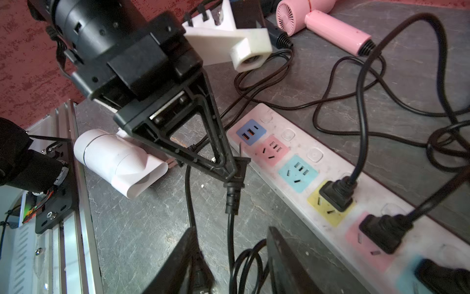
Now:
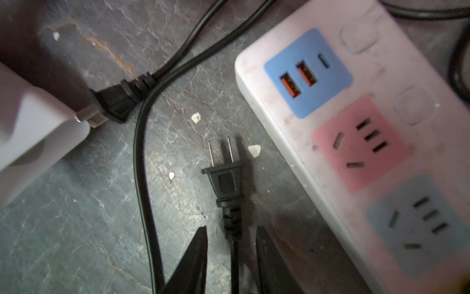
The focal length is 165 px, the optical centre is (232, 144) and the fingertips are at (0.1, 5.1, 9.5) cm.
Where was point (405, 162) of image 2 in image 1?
[288, 152]
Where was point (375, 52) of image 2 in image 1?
[272, 121]
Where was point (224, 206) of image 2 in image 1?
[229, 186]
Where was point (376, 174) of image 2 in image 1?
[279, 158]
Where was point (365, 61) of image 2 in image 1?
[269, 125]
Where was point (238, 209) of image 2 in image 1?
[238, 191]
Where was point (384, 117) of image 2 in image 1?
[278, 140]
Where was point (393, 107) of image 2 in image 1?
[281, 136]
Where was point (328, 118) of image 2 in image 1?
[259, 144]
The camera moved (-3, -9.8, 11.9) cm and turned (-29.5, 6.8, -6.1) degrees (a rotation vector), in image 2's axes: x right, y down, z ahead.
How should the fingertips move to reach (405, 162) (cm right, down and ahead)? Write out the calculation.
In image 1: (288, 152)
Lens distortion: small
With the camera's turn undone = (288, 152) rotated by (29.5, -6.8, 6.1) degrees = (275, 68)
Parallax in x = 275 - 405 = -130 px
Pixels from centre = 275 - 232 = 43 px
Depth = (focal length * move right - pixels from centre * move ahead) / parallax = (165 * (-3) - 43 * 11.9) / (-130) = (-495 - 511.7) / (-130) = -1006.7 / (-130) = 7.7 cm
Right of the camera = (x - centre x) * depth / focal length = (405 - 232) * 7.7 / 165 = 8.1 cm
Down from the camera = (y - centre y) * depth / focal length = (162 - 144) * 7.7 / 165 = 0.8 cm
Offset = (right, down, depth) - fingertips = (8.1, 0.8, 7.7) - (0.1, 5.1, 9.5) = (8.0, -4.3, -1.8) cm
Between the fingers? no
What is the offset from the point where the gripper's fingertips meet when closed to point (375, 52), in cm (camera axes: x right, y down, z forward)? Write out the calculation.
In image 1: (272, 121)
Lens distortion: small
With the camera's turn undone = (272, 121) rotated by (29.5, -6.8, 6.1) degrees = (266, 25)
Parallax in x = 266 - 375 = -109 px
Pixels from centre = 266 - 232 = 34 px
Depth = (focal length * move right - pixels from centre * move ahead) / parallax = (165 * (-3) - 34 * 11.9) / (-109) = (-495 - 404.6) / (-109) = -899.6 / (-109) = 8.3 cm
Right of the camera ≈ 7.2 cm
Down from the camera ≈ -4.3 cm
Offset = (right, down, depth) - fingertips = (7.2, -4.3, 8.3) - (0.1, 5.1, 9.5) = (7.1, -9.4, -1.2) cm
Between the fingers? no
